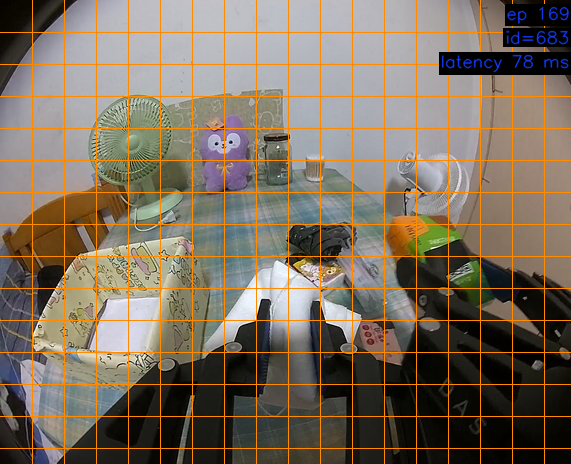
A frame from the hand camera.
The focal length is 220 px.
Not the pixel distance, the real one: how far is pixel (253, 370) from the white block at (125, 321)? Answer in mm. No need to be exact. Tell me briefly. ~276 mm
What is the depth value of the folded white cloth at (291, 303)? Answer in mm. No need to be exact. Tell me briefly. About 108 mm.
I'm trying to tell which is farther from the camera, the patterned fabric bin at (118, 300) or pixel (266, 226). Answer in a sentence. I think pixel (266, 226).
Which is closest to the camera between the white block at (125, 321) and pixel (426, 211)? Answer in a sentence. That would be the white block at (125, 321).
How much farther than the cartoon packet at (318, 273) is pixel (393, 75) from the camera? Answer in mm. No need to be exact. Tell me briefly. Close to 257 mm.
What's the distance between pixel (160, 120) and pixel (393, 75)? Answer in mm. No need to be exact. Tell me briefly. roughly 780 mm
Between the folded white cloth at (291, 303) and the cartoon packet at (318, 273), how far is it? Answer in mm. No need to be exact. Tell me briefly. Estimated: 182 mm.
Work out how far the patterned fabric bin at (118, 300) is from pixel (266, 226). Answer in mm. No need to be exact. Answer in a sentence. That's roughly 298 mm.
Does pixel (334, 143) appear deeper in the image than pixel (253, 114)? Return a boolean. true
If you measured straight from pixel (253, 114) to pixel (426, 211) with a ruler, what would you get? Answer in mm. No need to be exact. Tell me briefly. Around 658 mm.
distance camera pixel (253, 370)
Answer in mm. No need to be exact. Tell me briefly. Roughly 67 mm.
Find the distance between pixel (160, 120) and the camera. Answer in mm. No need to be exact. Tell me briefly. Roughly 373 mm from the viewpoint.
